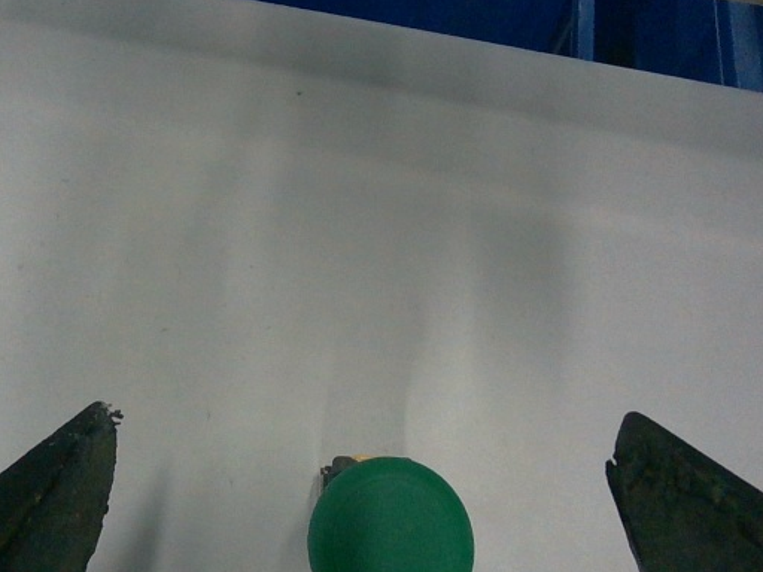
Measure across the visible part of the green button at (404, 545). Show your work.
Physical size ~ 3.8 cm
Edge pixels: (307, 545), (474, 545)
Size in the image = 474 - 307 = 167 px
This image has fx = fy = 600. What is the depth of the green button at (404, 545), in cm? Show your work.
Depth = focal length * physical size / size in the image = 600 * 3.8 / 167 = 13.7 cm
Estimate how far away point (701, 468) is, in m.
0.083
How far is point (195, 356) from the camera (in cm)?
22.5
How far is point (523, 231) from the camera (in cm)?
24.8
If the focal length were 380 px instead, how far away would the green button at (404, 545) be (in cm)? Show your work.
Depth = focal length * physical size / size in the image = 380 * 3.8 / 167 = 8.6 cm
